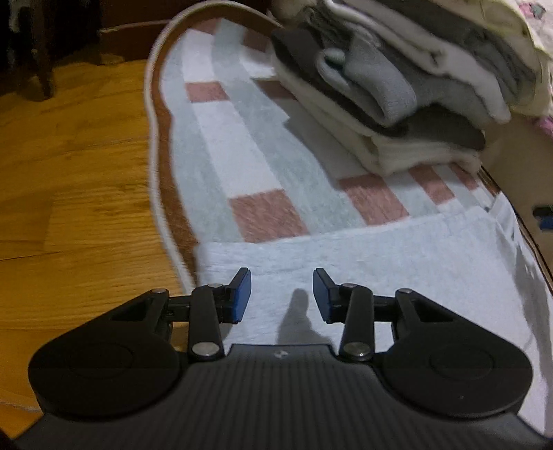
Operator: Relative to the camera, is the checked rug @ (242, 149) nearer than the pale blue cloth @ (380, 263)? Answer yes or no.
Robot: No.
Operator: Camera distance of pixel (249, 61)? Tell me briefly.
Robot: Maybe 16.7 in.
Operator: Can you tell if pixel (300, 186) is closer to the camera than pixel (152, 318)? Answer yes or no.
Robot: No.
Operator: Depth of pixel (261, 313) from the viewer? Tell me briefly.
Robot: 6.8 in from the camera.
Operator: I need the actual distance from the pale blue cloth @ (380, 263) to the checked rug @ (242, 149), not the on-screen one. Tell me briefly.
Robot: ~7.2 in
